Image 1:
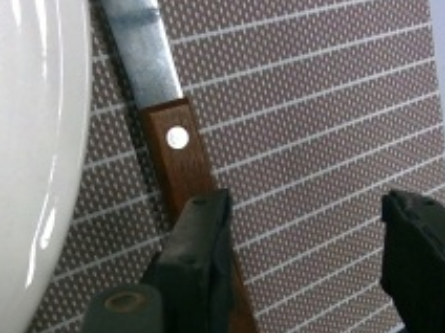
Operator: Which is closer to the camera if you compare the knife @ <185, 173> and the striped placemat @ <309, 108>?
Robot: the knife
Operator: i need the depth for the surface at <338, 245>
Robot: about 0.161 metres
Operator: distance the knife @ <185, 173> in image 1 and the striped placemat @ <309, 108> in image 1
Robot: about 0.051 metres
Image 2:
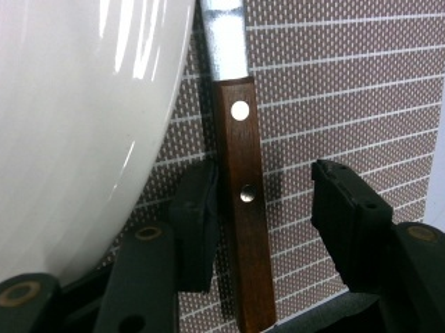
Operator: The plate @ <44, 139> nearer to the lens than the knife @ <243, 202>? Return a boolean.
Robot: true
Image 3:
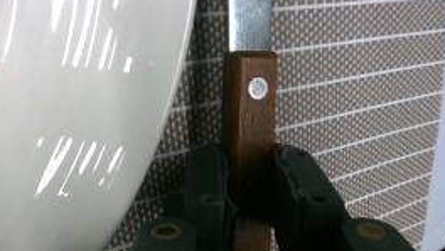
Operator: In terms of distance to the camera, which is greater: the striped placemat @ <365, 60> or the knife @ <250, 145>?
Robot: the striped placemat
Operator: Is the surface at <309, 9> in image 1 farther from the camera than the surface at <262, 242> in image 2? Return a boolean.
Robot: true
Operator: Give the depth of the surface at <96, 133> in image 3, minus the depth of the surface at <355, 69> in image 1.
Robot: -0.091 metres
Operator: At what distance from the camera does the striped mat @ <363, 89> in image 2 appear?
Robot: about 0.119 metres
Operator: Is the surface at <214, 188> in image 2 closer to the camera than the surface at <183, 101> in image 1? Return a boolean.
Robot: true
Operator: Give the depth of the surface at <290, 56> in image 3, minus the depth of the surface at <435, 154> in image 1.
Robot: -0.053 metres
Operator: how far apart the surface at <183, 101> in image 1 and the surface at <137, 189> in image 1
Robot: about 0.028 metres
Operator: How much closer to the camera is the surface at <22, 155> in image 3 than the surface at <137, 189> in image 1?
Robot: 0.068 metres
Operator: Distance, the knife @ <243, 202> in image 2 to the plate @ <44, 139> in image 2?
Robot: about 0.051 metres
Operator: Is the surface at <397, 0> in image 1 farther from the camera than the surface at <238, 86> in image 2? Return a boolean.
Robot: true
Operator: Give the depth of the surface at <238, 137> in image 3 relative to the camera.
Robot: about 0.088 metres
